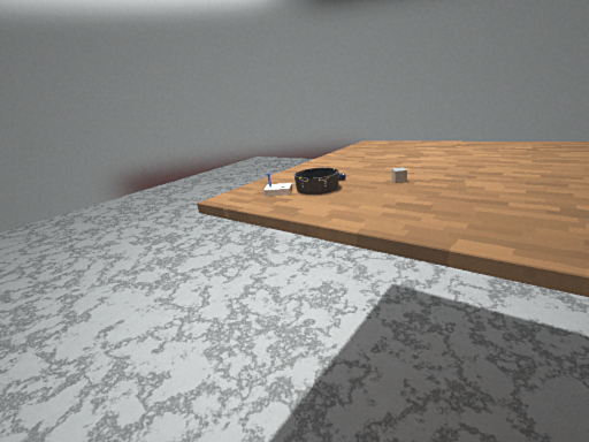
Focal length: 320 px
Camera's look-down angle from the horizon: 21 degrees
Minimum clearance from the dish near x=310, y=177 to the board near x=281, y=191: 12 mm
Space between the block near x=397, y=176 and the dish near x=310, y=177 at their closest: 143 mm
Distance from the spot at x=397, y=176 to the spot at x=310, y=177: 235 mm
